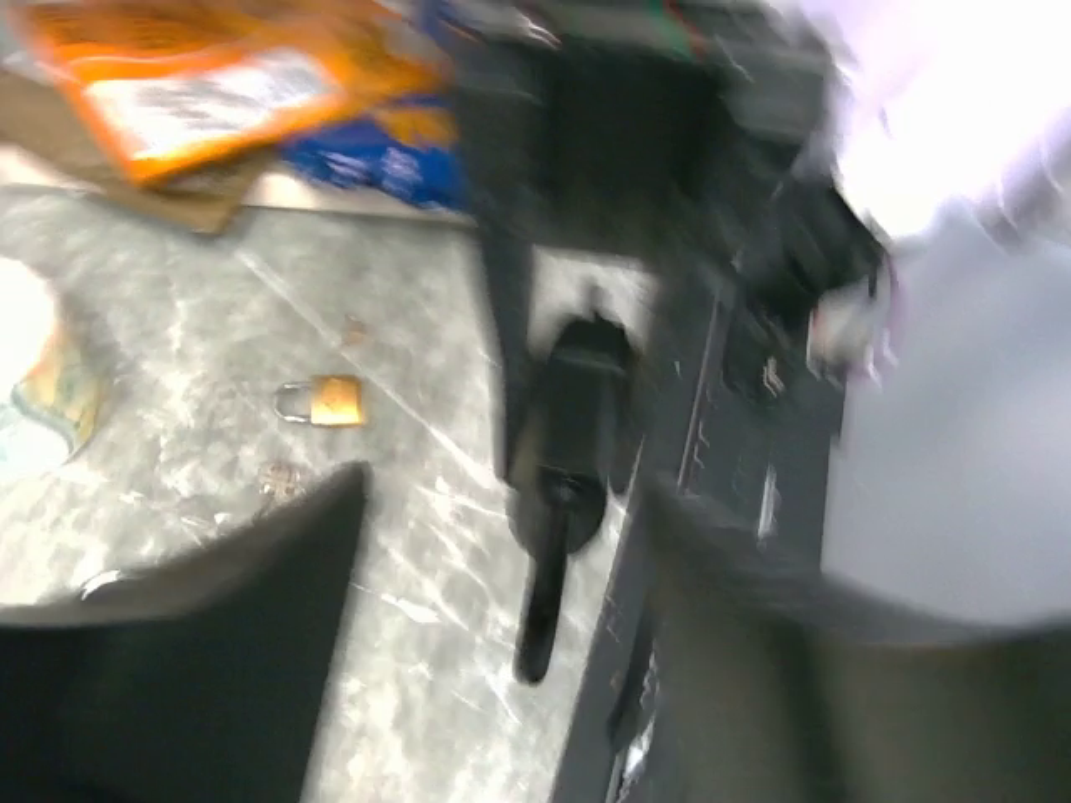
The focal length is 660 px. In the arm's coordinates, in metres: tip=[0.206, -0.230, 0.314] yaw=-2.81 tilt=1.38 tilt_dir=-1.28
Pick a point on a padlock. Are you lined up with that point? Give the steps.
Padlock: pixel (337, 405)
Where the gripper would land if it went straight down: (419, 657)
Gap right in the picture ~ -0.074 m
Gap up in the picture ~ 0.160 m
Picture right, in the arm's axes = (cos(yaw), sin(yaw)) = (cos(-2.81), sin(-2.81)) = (-0.946, -0.326)
Picture up, in the arm's axes = (-sin(yaw), cos(yaw)) = (0.326, -0.946)
Move = gap right * picture right + gap up * picture up = -0.074 * (-0.946, -0.326) + 0.160 * (0.326, -0.946) = (0.122, -0.127) m
Target = tip + move = (0.206, -0.230) + (0.122, -0.127) = (0.328, -0.357) m
Length of the move = sqrt(0.122**2 + (-0.127)**2) = 0.176 m
Lined up (within 0.02 m)? 0.176 >= 0.02, so no
